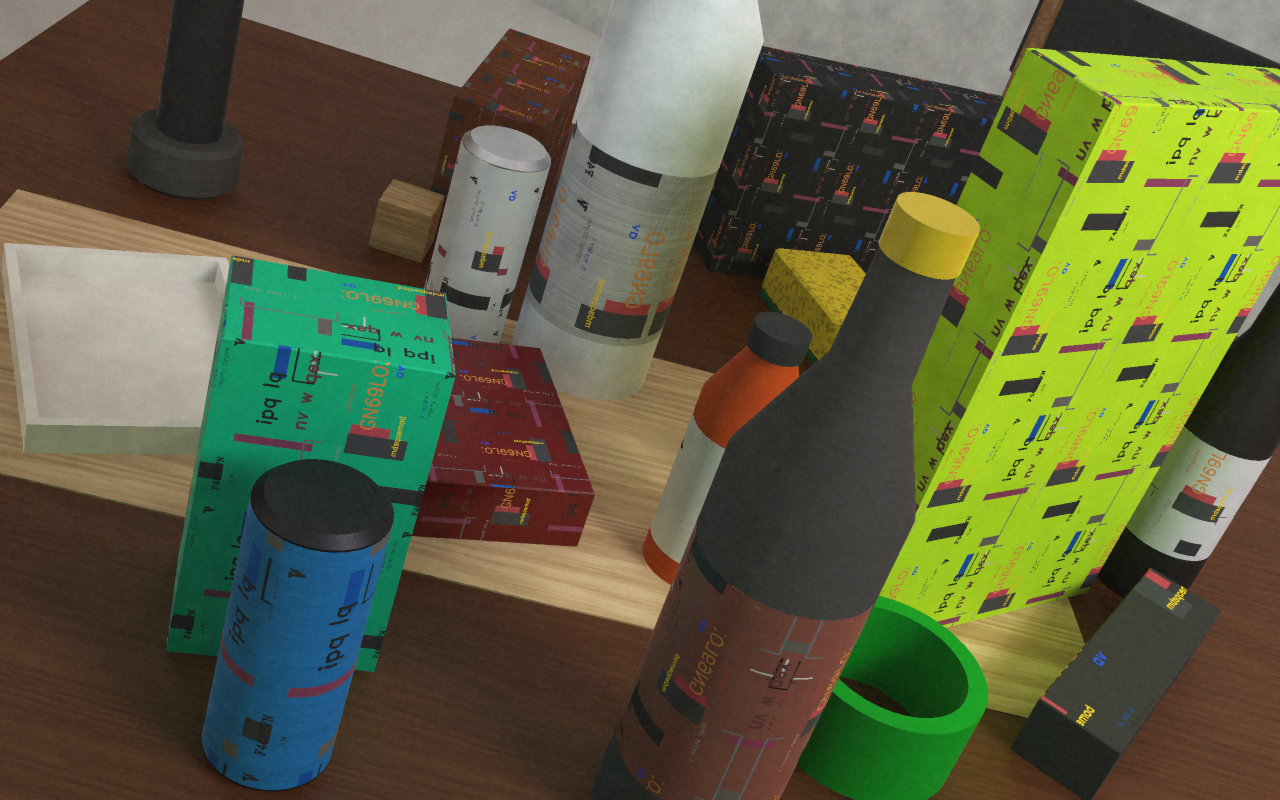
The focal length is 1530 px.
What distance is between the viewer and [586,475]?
0.801 metres

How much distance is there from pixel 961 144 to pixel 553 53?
310mm

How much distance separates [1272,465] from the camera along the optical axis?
114.7cm

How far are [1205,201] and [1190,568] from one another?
27.6 centimetres

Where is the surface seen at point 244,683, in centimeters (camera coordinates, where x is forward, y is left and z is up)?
(58.3, 15.1, -10.8)

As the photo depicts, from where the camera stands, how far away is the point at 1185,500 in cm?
88.8

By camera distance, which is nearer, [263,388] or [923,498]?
[263,388]

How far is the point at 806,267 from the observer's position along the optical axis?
1098 millimetres

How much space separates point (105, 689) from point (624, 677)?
238mm

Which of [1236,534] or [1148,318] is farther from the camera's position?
[1236,534]

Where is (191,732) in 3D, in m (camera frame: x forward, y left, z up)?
(0.629, 0.185, -0.137)

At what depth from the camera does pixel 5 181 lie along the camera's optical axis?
951 millimetres

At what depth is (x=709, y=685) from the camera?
58.6 centimetres

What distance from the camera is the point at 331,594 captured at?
559 mm

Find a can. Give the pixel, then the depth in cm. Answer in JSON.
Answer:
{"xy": [487, 228], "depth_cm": 88.4}

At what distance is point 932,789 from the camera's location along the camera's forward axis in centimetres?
72.0

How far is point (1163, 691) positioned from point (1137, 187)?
0.273 metres

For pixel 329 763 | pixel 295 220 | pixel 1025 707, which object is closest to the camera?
pixel 329 763
